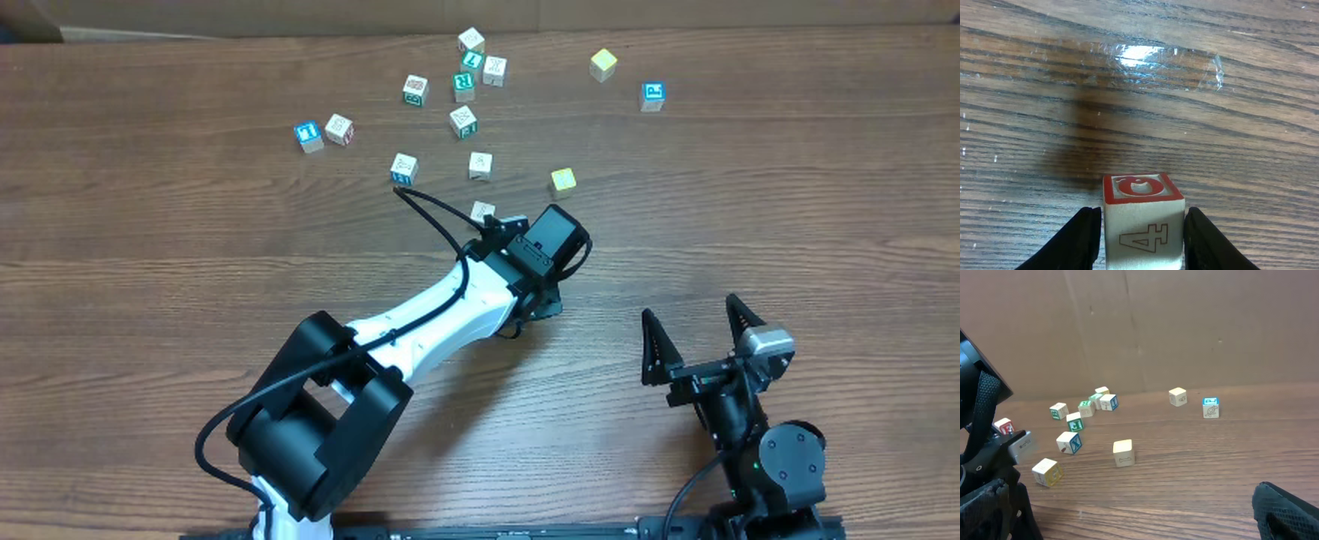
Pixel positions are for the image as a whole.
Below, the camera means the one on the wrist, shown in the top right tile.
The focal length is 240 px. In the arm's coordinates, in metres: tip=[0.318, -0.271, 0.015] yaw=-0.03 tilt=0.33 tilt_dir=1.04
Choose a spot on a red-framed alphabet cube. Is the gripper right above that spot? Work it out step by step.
Red-framed alphabet cube: at (1142, 196)
Where the gripper would land: (1131, 222)
Error right in the image ≈ 0.003 m
Error up in the image ≈ 0.014 m
Image right, in the arm's axes = (cos(yaw), sin(yaw)) = (cos(-0.03), sin(-0.03)) = (1.000, -0.030)
Image up, in the arm's axes = (-sin(yaw), cos(yaw)) = (0.030, 1.000)
Move = error right × image right + error up × image up = 0.003 × (1.000, -0.030) + 0.014 × (0.030, 1.000) = (0.003, 0.014) m
Goal = tip + move = (0.318, -0.271) + (0.003, 0.014) = (0.321, -0.257) m
Distance to move = √(0.003² + 0.014²) = 0.014 m
Lined up (within 0.02 m)? 0.014 < 0.02, so yes
